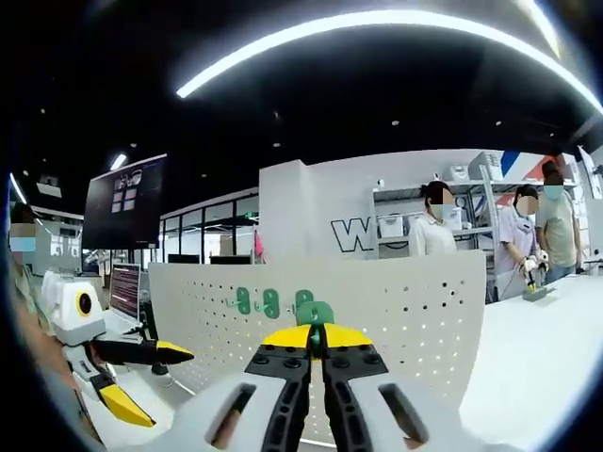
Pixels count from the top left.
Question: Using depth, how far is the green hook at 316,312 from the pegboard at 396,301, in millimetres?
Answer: Approx. 140 millimetres

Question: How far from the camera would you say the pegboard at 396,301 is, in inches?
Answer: Approx. 8.5 inches

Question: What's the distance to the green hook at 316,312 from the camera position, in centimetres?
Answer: Approx. 12.3 centimetres

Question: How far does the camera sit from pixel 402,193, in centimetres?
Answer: Approx. 222.6 centimetres

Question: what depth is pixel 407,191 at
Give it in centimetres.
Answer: Approx. 218.9 centimetres

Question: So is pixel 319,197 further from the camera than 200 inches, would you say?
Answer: Nope

